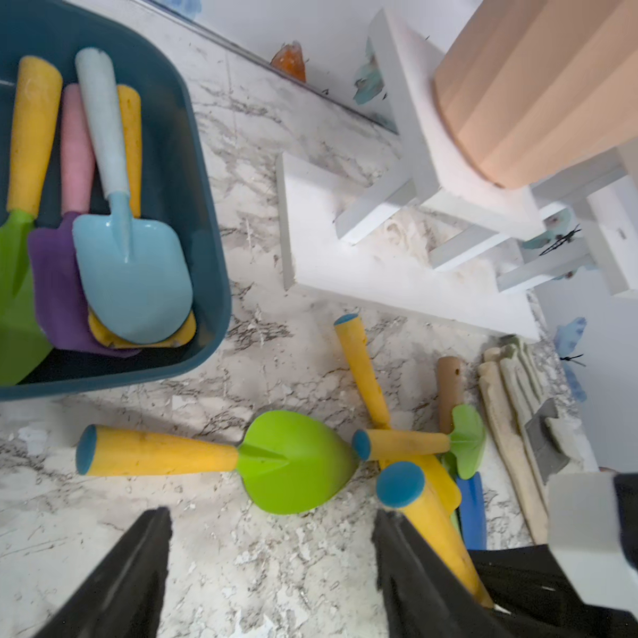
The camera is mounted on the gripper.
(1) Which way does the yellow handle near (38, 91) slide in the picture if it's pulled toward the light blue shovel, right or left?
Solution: Right.
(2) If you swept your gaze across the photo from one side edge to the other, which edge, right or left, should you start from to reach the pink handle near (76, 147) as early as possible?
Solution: Left.
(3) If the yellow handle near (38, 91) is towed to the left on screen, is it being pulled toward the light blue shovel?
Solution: No.
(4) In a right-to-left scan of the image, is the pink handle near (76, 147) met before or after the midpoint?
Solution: After.
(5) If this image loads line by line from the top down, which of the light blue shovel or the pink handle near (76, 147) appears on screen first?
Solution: The pink handle.
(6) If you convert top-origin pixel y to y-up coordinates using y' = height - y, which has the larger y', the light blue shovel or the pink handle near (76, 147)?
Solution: The pink handle.
